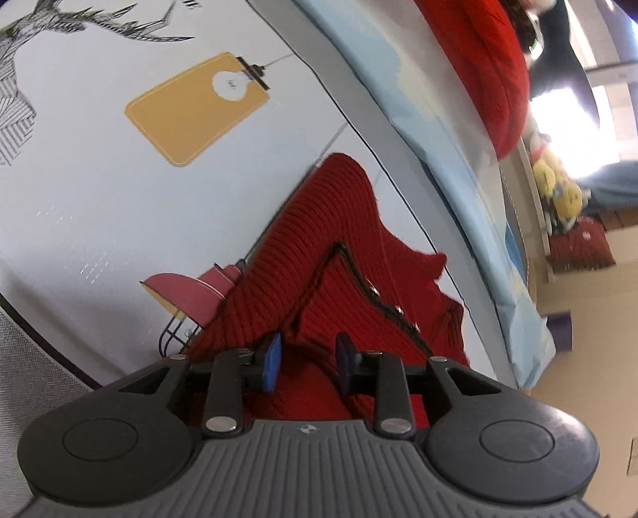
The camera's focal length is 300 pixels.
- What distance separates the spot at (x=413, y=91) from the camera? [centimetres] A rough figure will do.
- 40 cm
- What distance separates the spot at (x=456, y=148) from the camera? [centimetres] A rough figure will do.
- 48 cm
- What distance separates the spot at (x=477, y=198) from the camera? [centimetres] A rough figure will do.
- 50 cm
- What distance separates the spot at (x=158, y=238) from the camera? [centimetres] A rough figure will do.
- 15 cm
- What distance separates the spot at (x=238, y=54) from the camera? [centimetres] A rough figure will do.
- 20 cm
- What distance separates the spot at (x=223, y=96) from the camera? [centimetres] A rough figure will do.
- 19 cm
